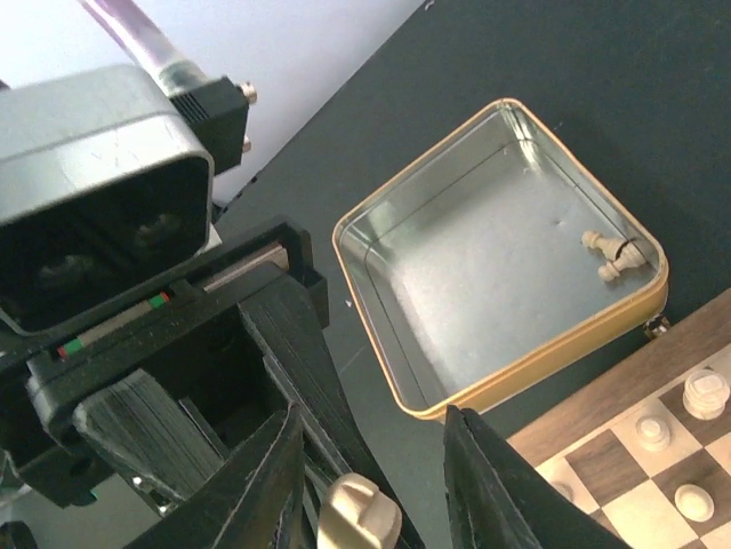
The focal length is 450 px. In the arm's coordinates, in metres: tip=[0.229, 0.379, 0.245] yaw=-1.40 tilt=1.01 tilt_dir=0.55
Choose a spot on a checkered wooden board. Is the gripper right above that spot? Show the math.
Checkered wooden board: at (623, 485)
Spot straight below the gripper: (559, 470)
Error right in the image ≈ 0.031 m
Error up in the image ≈ -0.007 m
Image right, in the arm's axes = (cos(yaw), sin(yaw)) = (cos(-1.40), sin(-1.40)) = (0.170, -0.985)
Image up, in the arm's axes = (-sin(yaw), cos(yaw)) = (0.985, 0.170)
Move = error right × image right + error up × image up = 0.031 × (0.170, -0.985) + (-0.007) × (0.985, 0.170) = (-0.002, -0.032) m
New position = tip + move = (0.229, 0.379) + (-0.002, -0.032) = (0.227, 0.347) m
Length of the move = √((-0.002)² + (-0.032)²) = 0.032 m
Lined up (within 0.02 m)? 0.032 ≥ 0.02, so no
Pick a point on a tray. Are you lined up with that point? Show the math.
Tray: at (481, 296)
Spot straight below the gripper: (559, 470)
Error right in the image ≈ -0.039 m
Error up in the image ≈ 0.126 m
Image right, in the arm's axes = (cos(yaw), sin(yaw)) = (cos(-1.40), sin(-1.40)) = (0.170, -0.985)
Image up, in the arm's axes = (-sin(yaw), cos(yaw)) = (0.985, 0.170)
Move = error right × image right + error up × image up = -0.039 × (0.170, -0.985) + 0.126 × (0.985, 0.170) = (0.117, 0.060) m
New position = tip + move = (0.229, 0.379) + (0.117, 0.060) = (0.346, 0.439) m
Length of the move = √(0.117² + 0.060²) = 0.131 m
Lined up (within 0.02 m)? 0.131 ≥ 0.02, so no
